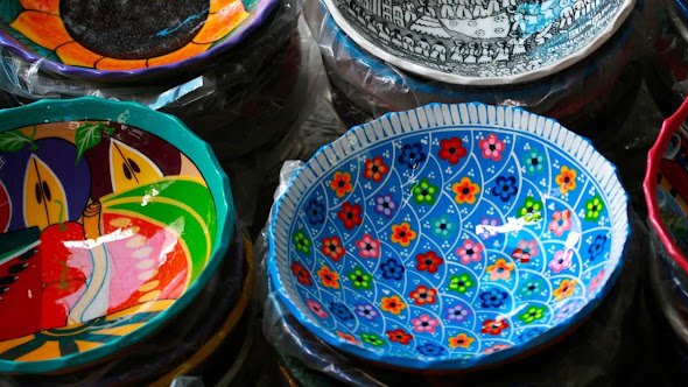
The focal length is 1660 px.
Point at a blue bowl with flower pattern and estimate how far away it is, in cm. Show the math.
Pixel: (447, 237)
Opposite edges: (268, 261), (625, 212)
Apparent size = √((625 − 268)² + (261 − 212)²) = 360 px
Physical size ≈ 16.0 cm
Distance from the camera = focal length × physical size / apparent size = 1660 × 16.0 / 360 = 73.8 cm
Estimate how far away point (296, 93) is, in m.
0.836
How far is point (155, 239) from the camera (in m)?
0.755
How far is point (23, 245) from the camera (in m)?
0.764
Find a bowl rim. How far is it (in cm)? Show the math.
Pixel: (456, 120)
Opposite edges: (271, 243), (624, 190)
Apparent size = √((624 − 271)² + (243 − 190)²) = 357 px
Physical size ≈ 15.8 cm
Distance from the camera = focal length × physical size / apparent size = 1660 × 15.8 / 357 = 73.5 cm
